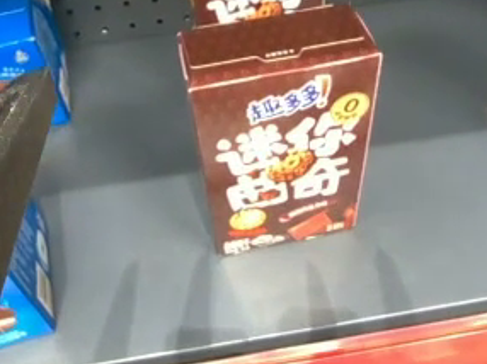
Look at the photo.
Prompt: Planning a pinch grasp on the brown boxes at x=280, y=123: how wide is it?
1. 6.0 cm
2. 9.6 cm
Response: 2

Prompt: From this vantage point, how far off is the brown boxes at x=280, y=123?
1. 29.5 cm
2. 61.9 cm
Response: 1

